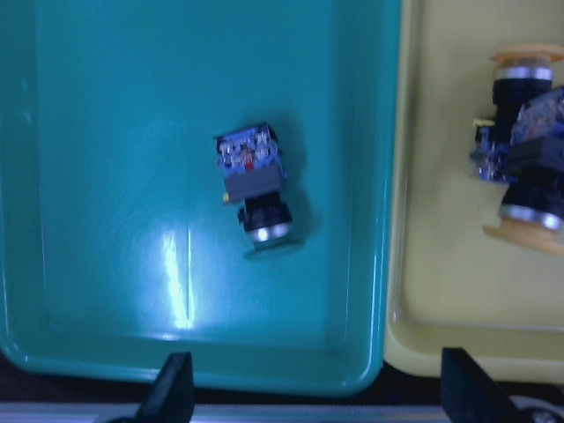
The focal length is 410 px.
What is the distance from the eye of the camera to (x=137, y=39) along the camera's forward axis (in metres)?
0.258

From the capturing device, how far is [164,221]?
0.271m

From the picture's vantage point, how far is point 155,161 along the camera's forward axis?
267mm

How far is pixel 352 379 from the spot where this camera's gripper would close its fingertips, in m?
0.100

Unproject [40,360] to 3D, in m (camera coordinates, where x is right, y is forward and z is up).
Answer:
(-0.159, 0.265, -0.097)

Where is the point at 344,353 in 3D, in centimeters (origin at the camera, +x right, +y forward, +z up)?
(3.8, 26.0, -9.0)

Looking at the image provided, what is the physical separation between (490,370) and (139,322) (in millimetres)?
225

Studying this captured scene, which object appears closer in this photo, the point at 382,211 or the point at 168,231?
the point at 382,211

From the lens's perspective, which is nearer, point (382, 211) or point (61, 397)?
point (382, 211)

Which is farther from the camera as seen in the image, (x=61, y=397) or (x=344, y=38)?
(x=61, y=397)

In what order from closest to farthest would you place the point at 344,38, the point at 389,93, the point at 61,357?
the point at 389,93 → the point at 344,38 → the point at 61,357

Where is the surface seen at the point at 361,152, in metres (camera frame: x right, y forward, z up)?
(0.046, 0.244, 0.035)

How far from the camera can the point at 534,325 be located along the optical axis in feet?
0.865

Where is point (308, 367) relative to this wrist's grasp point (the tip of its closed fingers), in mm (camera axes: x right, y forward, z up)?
(4, 98, -41)

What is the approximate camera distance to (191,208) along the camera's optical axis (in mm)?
268

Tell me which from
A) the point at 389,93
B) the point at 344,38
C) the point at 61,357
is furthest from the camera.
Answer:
the point at 61,357

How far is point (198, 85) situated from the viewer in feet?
0.847

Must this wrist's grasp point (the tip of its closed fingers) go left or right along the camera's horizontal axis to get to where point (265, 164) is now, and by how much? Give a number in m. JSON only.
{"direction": "left", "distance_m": 0.022}

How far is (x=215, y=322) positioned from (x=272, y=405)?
0.216ft

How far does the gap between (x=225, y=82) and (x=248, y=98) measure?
17 millimetres

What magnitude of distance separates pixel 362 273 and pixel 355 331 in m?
0.038

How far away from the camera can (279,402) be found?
9.99 inches

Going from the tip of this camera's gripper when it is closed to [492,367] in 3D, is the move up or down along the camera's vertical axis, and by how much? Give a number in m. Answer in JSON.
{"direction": "down", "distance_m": 0.034}

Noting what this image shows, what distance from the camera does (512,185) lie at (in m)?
0.206

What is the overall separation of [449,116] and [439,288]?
0.109m

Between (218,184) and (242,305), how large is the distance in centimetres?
8.2

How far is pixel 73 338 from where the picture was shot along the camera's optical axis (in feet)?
0.919
